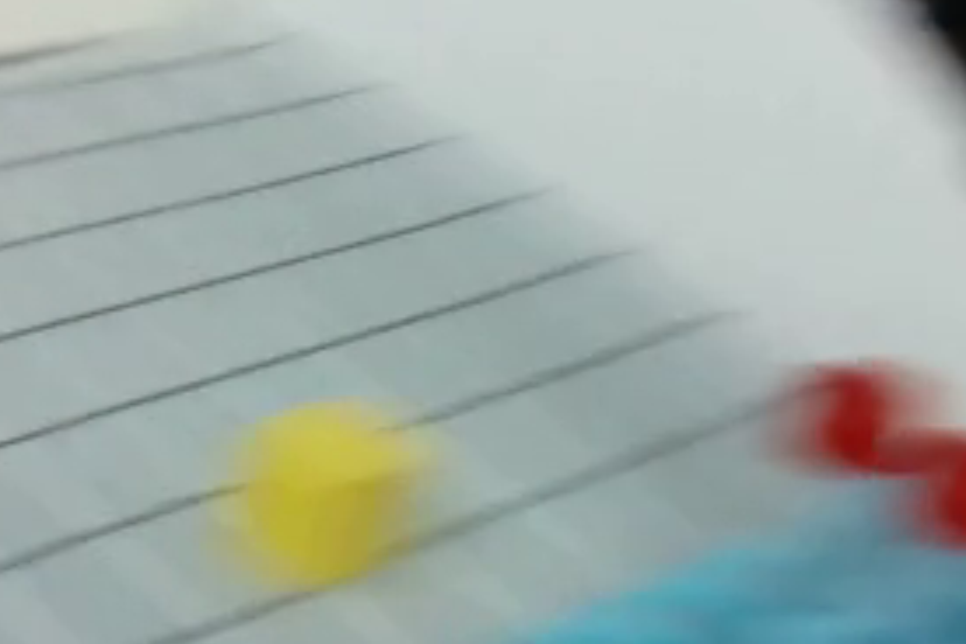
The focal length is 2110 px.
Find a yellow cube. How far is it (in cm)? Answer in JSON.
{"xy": [323, 498], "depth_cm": 53.9}
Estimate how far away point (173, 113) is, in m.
0.79
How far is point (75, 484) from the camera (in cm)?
58.1
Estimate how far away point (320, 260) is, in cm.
71.1
